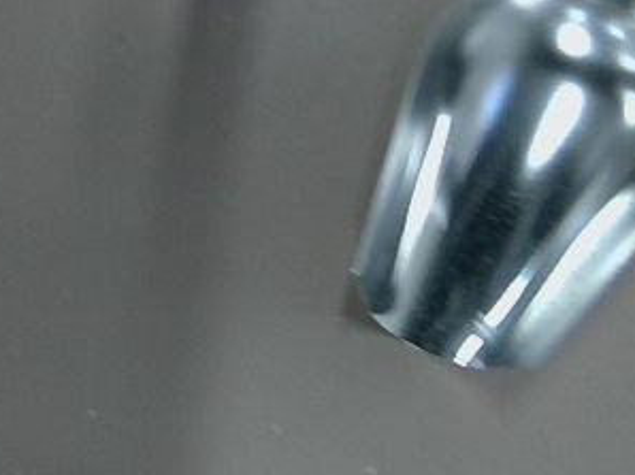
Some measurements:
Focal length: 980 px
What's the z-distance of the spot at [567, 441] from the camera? 0.374 m
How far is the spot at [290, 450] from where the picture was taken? 0.364 m
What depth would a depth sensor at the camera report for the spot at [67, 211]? 0.357 m
